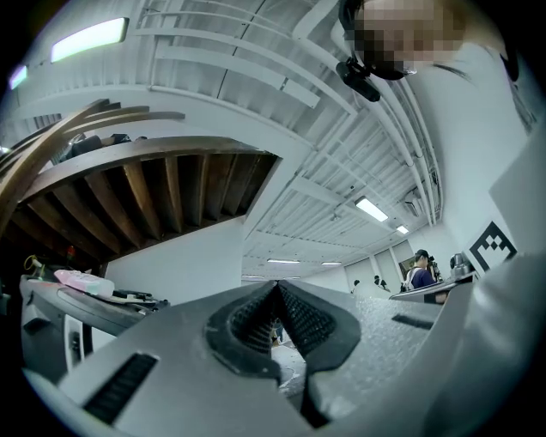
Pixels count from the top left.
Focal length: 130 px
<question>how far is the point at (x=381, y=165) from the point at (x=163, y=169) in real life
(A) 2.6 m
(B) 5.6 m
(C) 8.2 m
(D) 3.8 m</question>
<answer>A</answer>
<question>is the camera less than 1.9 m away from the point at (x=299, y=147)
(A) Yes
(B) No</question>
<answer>A</answer>
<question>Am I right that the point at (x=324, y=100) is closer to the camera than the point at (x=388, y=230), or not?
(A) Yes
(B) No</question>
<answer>A</answer>
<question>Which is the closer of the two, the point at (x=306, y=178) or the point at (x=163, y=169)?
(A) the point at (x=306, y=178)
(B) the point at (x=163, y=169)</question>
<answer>B</answer>
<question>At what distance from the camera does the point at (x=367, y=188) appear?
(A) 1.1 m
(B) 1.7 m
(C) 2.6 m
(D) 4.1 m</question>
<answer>B</answer>
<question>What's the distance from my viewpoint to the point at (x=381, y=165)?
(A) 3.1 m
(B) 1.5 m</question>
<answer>B</answer>
